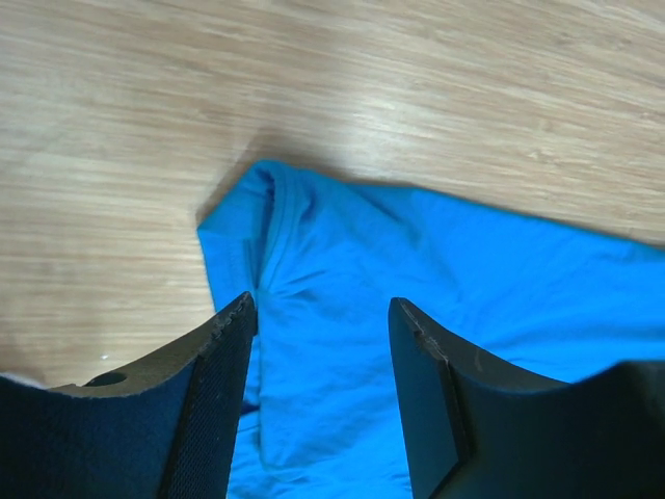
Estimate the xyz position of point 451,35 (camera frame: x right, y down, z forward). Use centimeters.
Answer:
(5.3, -9.7, 18.2)

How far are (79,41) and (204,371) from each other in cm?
14.0

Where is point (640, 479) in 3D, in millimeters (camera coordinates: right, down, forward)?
(28, 21, 37)

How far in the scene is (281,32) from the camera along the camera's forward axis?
165 millimetres

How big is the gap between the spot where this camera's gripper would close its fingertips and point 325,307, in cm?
10.2

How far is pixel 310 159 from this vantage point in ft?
0.652

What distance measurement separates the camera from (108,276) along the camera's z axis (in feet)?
0.682

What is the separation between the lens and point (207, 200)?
19.8cm

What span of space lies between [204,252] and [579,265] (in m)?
0.251

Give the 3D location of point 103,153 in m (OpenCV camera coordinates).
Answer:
(-0.099, -0.042, 0.175)

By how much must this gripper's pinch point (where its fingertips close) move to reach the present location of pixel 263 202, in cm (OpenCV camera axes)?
(-3.1, -4.2, 4.8)

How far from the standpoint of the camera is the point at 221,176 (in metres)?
0.193

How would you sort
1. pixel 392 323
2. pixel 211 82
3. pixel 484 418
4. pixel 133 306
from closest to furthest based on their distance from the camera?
pixel 484 418
pixel 392 323
pixel 211 82
pixel 133 306

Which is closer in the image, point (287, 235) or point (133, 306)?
point (287, 235)

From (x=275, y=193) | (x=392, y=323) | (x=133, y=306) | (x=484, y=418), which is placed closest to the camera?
(x=484, y=418)

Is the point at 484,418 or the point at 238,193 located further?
the point at 238,193

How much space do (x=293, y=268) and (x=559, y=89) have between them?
0.547ft

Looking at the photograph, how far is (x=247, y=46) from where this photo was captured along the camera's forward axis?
0.165 m

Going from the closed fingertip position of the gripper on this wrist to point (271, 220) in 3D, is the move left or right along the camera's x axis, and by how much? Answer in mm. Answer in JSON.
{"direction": "left", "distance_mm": 26}

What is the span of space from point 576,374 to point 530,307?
0.130 m

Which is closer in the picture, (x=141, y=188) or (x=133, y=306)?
(x=141, y=188)

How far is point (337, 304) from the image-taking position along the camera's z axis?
0.252 m

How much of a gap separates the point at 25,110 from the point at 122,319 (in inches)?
4.49

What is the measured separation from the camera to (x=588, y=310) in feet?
1.051

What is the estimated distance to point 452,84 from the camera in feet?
0.639

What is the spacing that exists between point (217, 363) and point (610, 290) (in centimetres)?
32.3

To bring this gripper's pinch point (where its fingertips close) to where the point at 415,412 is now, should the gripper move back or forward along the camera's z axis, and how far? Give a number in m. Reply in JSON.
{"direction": "back", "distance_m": 0.042}
